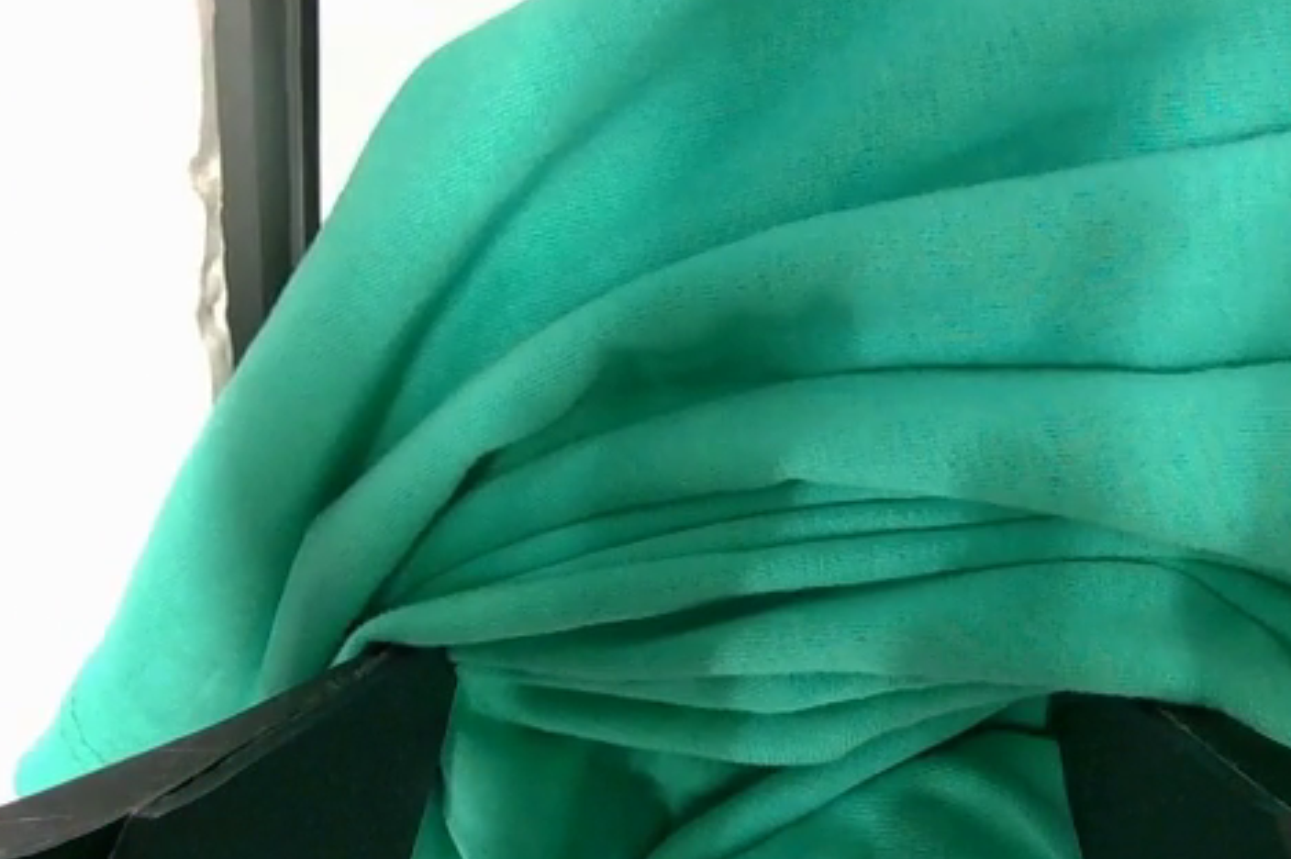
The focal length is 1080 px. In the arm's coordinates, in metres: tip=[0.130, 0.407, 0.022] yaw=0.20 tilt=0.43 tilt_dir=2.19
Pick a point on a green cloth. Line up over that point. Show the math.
Green cloth: at (926, 298)
Where the gripper would land: (747, 662)
Gap right in the picture ≈ 0.023 m
Gap up in the picture ≈ 0.056 m
Picture right, in the arm's axes = (cos(yaw), sin(yaw)) = (cos(0.20), sin(0.20)) = (0.980, 0.199)
Picture up, in the arm's axes = (-sin(yaw), cos(yaw)) = (-0.199, 0.980)
Move = gap right · picture right + gap up · picture up = 0.023 · (0.980, 0.199) + 0.056 · (-0.199, 0.980) = (0.011, 0.059) m
New position = tip + move = (0.130, 0.407) + (0.011, 0.059) = (0.141, 0.466) m
Distance to move = √(0.011² + 0.059²) = 0.060 m
Lined up before moving (within 0.02 m)? 0.060 ≥ 0.02, so no
